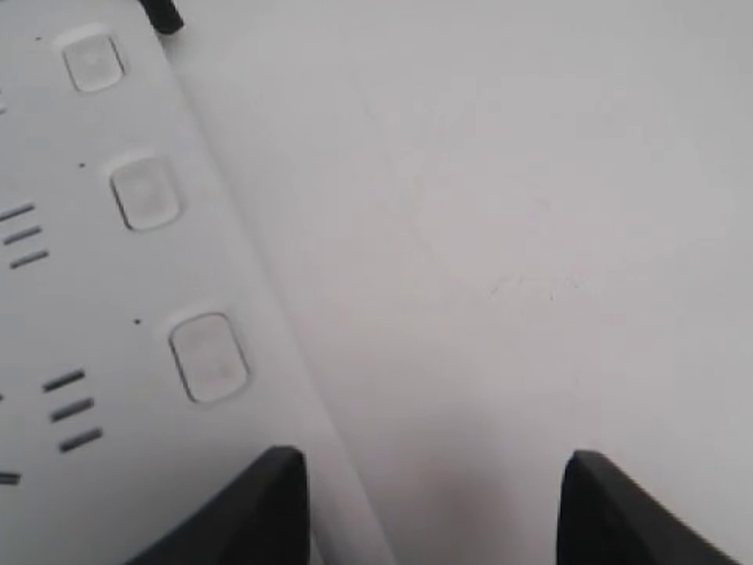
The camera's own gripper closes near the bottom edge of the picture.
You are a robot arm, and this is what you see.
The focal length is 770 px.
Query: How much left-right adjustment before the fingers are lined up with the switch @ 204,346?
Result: 41 mm to the left
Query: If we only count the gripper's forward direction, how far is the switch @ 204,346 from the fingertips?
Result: roughly 30 mm
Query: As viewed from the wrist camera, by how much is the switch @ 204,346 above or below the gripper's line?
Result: 22 mm up
